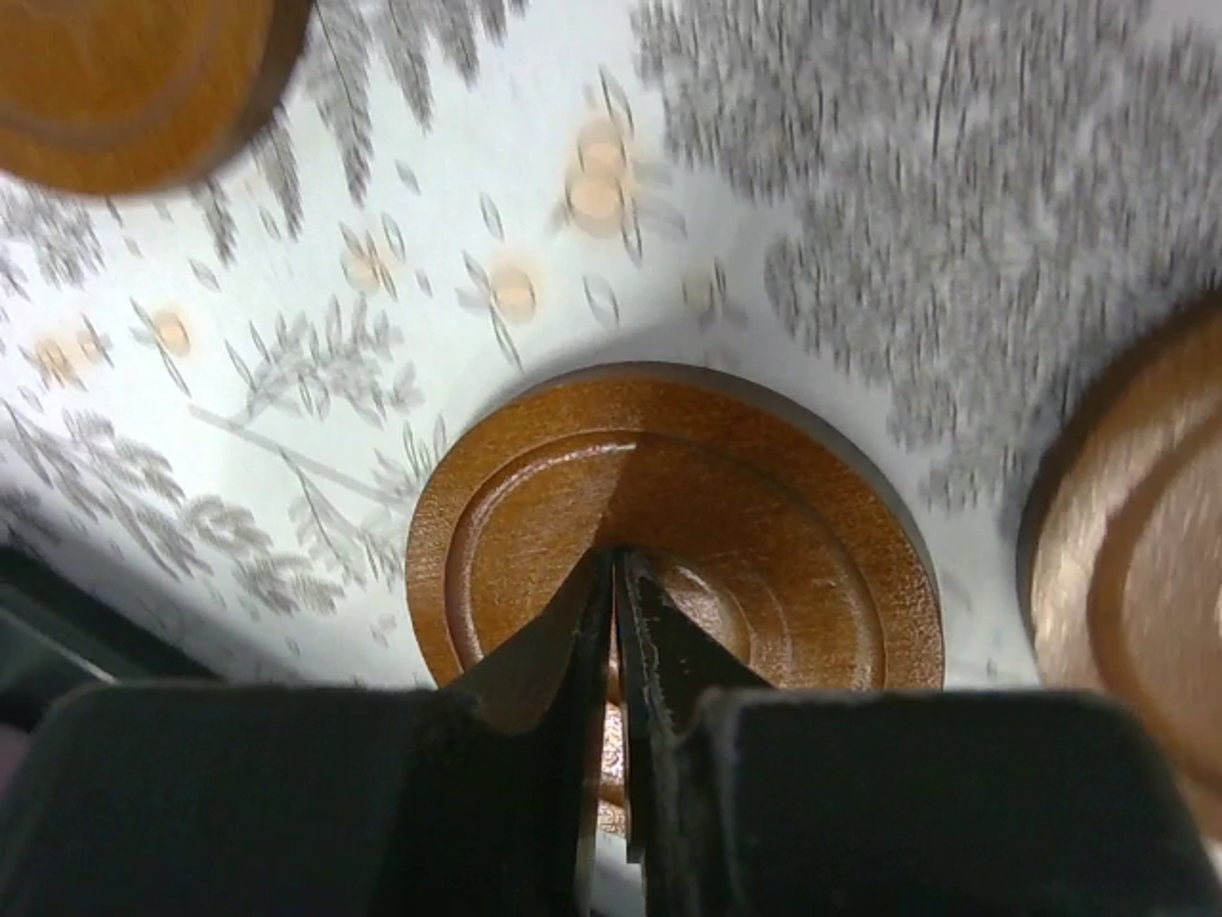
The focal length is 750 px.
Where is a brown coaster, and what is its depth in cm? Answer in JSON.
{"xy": [774, 533], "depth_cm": 13.5}
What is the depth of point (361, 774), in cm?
3.1
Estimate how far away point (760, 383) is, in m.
0.134
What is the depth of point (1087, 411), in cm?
11.6
